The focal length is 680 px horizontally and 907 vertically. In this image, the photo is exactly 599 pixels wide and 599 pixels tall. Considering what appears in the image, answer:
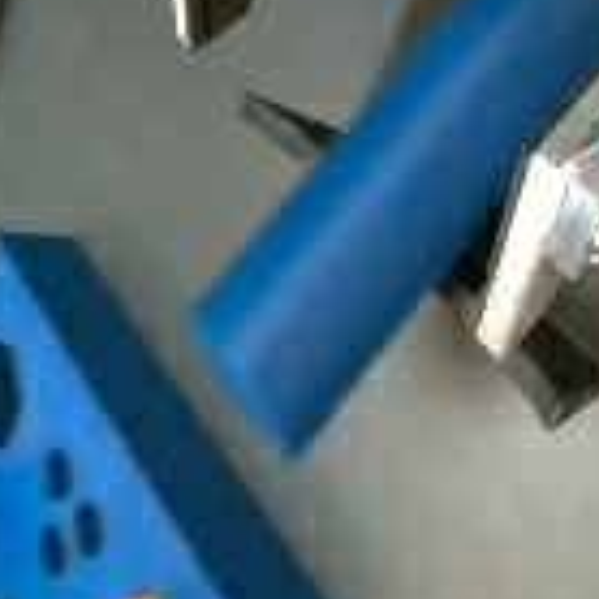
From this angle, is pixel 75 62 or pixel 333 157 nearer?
pixel 333 157

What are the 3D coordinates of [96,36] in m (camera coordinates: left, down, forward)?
(0.111, -0.108, 0.368)

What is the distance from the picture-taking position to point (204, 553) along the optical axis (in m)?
0.266

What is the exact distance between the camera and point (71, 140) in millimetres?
379

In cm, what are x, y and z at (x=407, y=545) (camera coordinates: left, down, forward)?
(-4.2, 7.2, 26.7)

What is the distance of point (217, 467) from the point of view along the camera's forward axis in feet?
1.011

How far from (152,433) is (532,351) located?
0.176 meters

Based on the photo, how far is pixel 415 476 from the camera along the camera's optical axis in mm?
265

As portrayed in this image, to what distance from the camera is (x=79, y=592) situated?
0.297 meters

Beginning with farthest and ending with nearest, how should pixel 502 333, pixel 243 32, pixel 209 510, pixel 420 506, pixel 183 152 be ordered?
pixel 183 152, pixel 243 32, pixel 209 510, pixel 420 506, pixel 502 333

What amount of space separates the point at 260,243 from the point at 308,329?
0.021m

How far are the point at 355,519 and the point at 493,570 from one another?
58 millimetres

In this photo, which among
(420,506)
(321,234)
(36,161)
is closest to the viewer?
(321,234)

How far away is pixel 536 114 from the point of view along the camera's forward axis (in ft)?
0.592

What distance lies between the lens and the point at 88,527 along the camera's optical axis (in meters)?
0.306

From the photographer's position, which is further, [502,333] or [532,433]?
[532,433]

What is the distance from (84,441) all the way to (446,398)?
156 mm

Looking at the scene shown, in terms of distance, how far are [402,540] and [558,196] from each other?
18.2cm

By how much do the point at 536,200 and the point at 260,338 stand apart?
69 millimetres

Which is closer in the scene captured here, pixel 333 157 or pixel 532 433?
pixel 333 157

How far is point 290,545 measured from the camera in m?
0.297

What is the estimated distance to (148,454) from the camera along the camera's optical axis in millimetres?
288

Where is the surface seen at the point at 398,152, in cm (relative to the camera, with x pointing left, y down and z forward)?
(-2.5, -2.7, 16.8)
